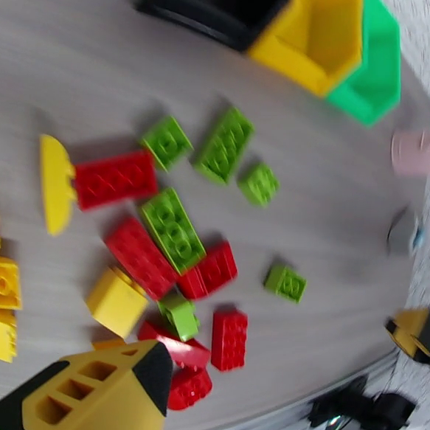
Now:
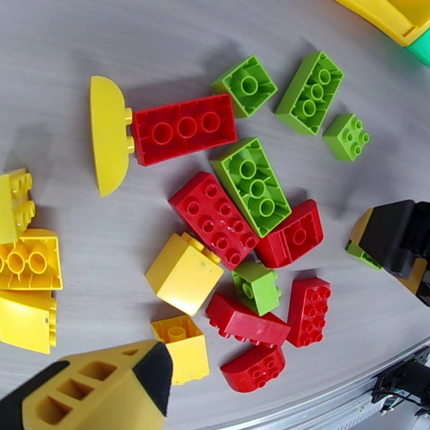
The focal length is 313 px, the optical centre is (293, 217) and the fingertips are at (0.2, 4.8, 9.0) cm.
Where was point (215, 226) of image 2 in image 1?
[140, 262]
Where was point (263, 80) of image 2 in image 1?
[179, 138]
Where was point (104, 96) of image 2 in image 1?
[51, 152]
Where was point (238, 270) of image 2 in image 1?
[162, 300]
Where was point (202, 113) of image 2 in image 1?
[128, 169]
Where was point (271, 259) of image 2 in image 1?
[190, 292]
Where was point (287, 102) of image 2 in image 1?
[203, 154]
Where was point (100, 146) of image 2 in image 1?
[48, 194]
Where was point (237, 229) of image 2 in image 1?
[158, 266]
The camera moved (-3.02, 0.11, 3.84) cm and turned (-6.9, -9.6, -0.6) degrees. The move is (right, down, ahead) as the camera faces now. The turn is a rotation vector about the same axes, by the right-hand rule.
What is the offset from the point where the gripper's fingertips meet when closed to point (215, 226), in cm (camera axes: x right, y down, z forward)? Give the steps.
Same point in image 1: (140, 262)
Lens distortion: too large to triangulate
Depth ≈ 19.9 cm
Right of the camera = (x − centre x) × depth ÷ focal length = (215 − 293) × 19.9 ÷ 313 = -5.0 cm
Down from the camera = (y − centre y) × depth ÷ focal length = (226 − 217) × 19.9 ÷ 313 = 0.6 cm
Offset = (right, down, depth) − fingertips = (-5.0, 0.6, 19.9) − (0.2, 4.8, 9.0) = (-5.2, -4.2, 10.9) cm
Between the fingers? no
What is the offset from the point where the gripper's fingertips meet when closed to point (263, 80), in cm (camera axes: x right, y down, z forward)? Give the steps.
Same point in image 1: (179, 138)
Lens distortion: too large to triangulate
Depth ≈ 19.9 cm
Right of the camera ≈ -2.0 cm
Down from the camera ≈ -9.5 cm
Offset = (right, down, depth) − fingertips = (-2.0, -9.5, 19.9) − (0.2, 4.8, 9.0) = (-2.2, -14.3, 10.9) cm
Between the fingers? no
